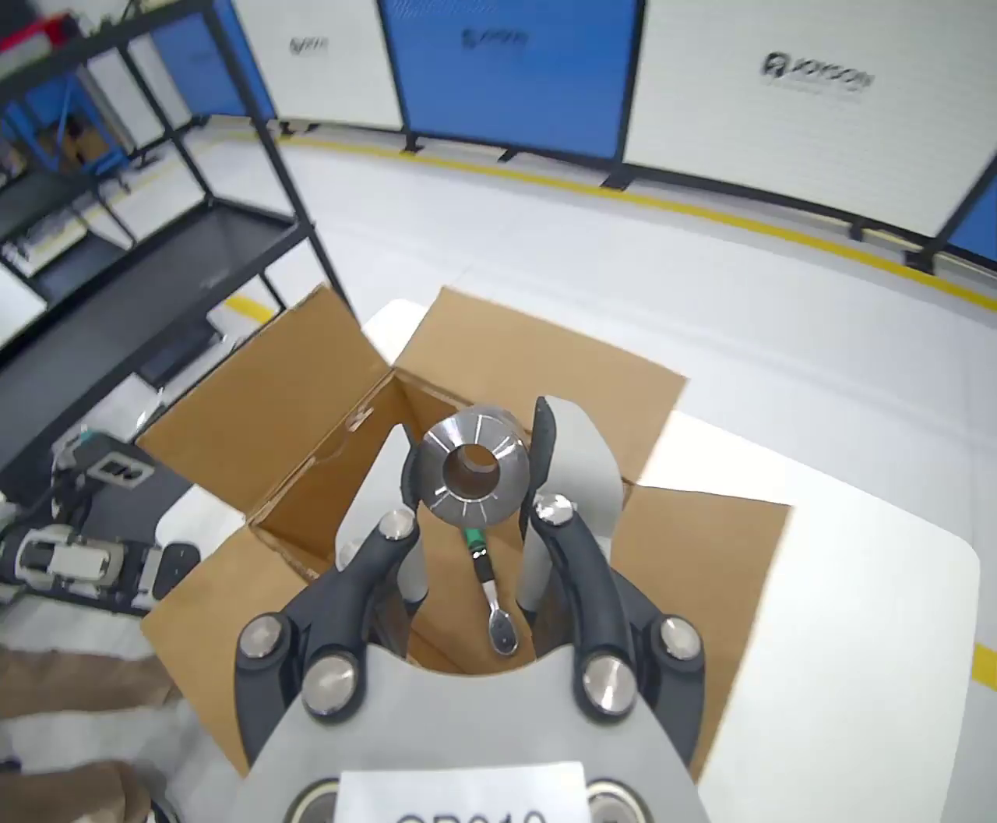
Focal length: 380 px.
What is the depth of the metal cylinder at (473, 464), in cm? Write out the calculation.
True size: about 3.8 cm
Edges: (473, 406), (473, 528)
Size in pixels = 528 - 406 = 122 px
Depth = focal length * true size / size in pixels = 380 * 3.8 / 122 = 11.8 cm
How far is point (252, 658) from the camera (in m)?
0.063
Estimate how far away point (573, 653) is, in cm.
6.3
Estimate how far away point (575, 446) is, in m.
0.099
